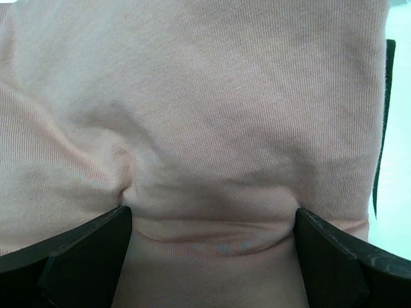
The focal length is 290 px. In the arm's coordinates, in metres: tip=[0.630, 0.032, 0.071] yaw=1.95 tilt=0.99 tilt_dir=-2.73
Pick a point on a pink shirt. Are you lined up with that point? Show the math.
Pink shirt: pixel (212, 112)
Where the gripper would land if lowered vertically: (210, 214)
Gap right in the picture ≈ 0.001 m
Gap up in the picture ≈ 0.047 m
Picture right, in the arm's axes = (cos(yaw), sin(yaw)) = (cos(1.95), sin(1.95)) = (-0.370, 0.929)
Picture up, in the arm's axes = (-sin(yaw), cos(yaw)) = (-0.929, -0.370)
Move = gap right × picture right + gap up × picture up = 0.001 × (-0.370, 0.929) + 0.047 × (-0.929, -0.370) = (-0.044, -0.016) m
Goal = tip + move = (0.630, 0.032) + (-0.044, -0.016) = (0.586, 0.016) m
Length of the move = √((-0.044)² + (-0.016)²) = 0.047 m
Lined up (within 0.02 m)? 0.047 ≥ 0.02, so no
